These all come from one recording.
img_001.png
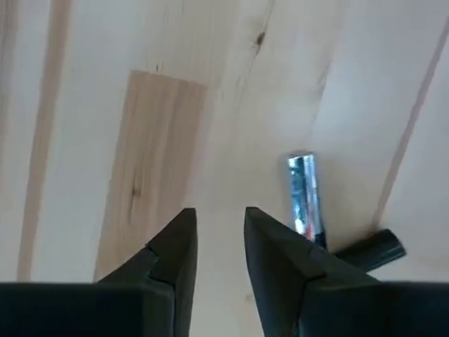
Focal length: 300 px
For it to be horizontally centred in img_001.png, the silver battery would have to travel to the left.
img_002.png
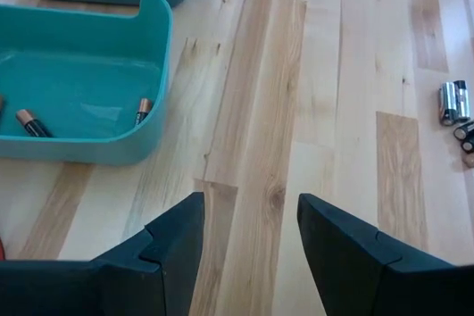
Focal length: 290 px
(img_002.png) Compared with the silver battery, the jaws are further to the left in the image.
